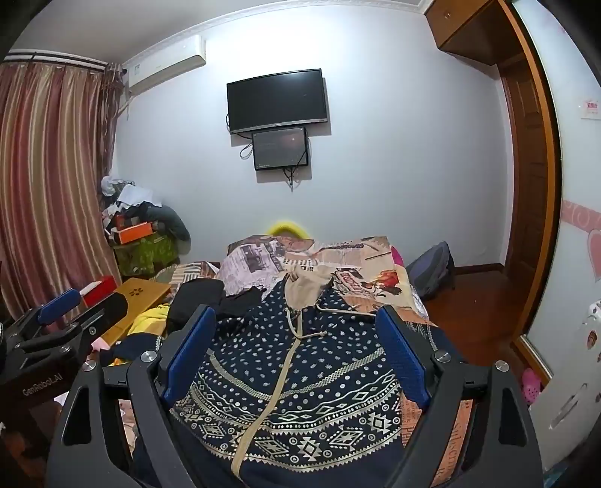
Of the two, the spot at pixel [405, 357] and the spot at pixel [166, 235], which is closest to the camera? The spot at pixel [405, 357]
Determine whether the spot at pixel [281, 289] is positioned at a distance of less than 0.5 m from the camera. No
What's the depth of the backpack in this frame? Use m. 1.423 m
